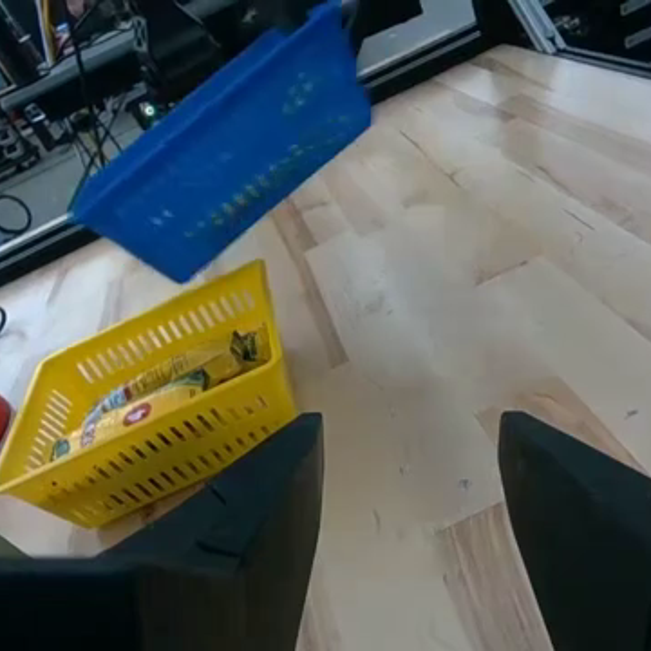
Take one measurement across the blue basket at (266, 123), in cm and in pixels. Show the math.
Actual size ≈ 13.3 cm
Opposite edges: (121, 244), (350, 50)
Apparent size = √((350 - 121)² + (244 - 50)²) = 300 px
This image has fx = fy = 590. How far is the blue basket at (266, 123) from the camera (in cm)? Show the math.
Distance = focal length · actual size / apparent size = 590 · 13.3 / 300 = 26.2 cm
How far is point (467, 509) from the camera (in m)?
0.24
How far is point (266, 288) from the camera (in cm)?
32.5
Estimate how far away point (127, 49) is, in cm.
95.7
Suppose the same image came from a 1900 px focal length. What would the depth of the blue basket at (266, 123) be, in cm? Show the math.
Distance = focal length · actual size / apparent size = 1900 · 13.3 / 300 = 84.2 cm
